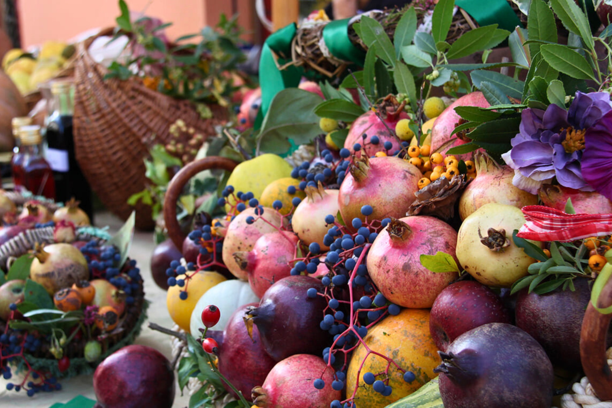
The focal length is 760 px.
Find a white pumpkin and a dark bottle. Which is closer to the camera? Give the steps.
White pumpkin: pixel (223, 301), depth ≈ 78.4 cm
Dark bottle: pixel (66, 149), depth ≈ 141.0 cm
Comparison: 78.4 < 141.0
Closer: white pumpkin
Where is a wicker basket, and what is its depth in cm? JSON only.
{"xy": [123, 132], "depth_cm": 134.3}
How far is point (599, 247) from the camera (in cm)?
59.7
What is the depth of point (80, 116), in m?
1.372
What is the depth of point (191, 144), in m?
1.310
